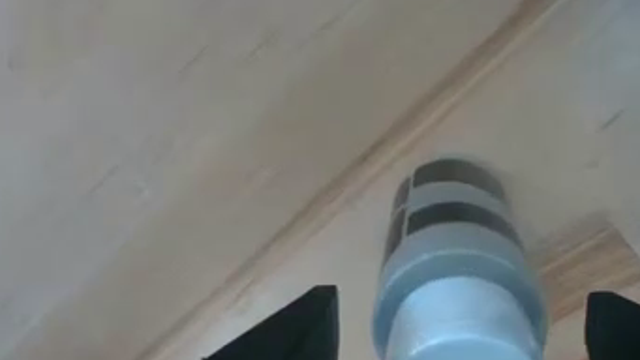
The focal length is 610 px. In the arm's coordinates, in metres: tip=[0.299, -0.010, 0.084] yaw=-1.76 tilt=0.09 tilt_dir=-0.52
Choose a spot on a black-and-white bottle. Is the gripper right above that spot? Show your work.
Black-and-white bottle: at (457, 315)
Where the gripper would land: (464, 314)
Gap right in the picture ≈ -0.003 m
Gap up in the picture ≈ 0.006 m
Picture right, in the arm's axes = (cos(yaw), sin(yaw)) = (cos(-1.76), sin(-1.76)) = (-0.188, -0.982)
Picture up, in the arm's axes = (-sin(yaw), cos(yaw)) = (0.982, -0.188)
Move = gap right * picture right + gap up * picture up = -0.003 * (-0.188, -0.982) + 0.006 * (0.982, -0.188) = (0.006, 0.002) m
New position = tip + move = (0.299, -0.010) + (0.006, 0.002) = (0.305, -0.008) m
Length of the move = sqrt(0.006^2 + 0.002^2) = 0.006 m
Lined up (within 0.02 m)? 0.006 < 0.02, so yes
